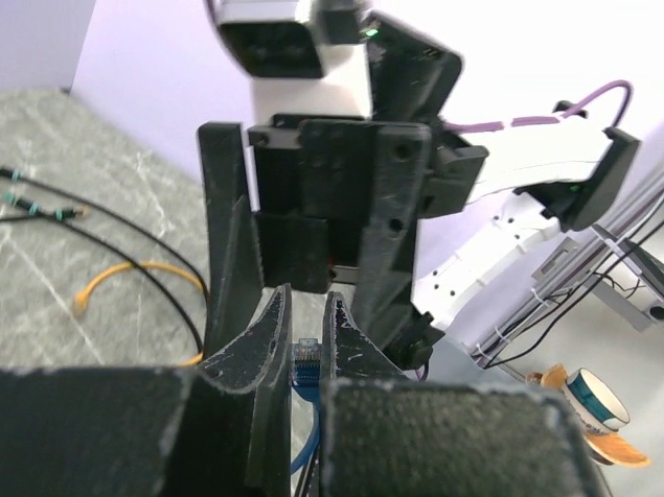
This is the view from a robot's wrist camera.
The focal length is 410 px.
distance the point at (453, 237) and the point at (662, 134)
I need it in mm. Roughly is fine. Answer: 365 mm
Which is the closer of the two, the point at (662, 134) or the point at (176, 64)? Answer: the point at (662, 134)
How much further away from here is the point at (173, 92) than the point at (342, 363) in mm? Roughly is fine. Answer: 709 mm
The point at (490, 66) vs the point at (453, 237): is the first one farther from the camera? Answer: no
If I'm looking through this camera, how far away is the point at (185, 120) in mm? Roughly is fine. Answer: 808 mm
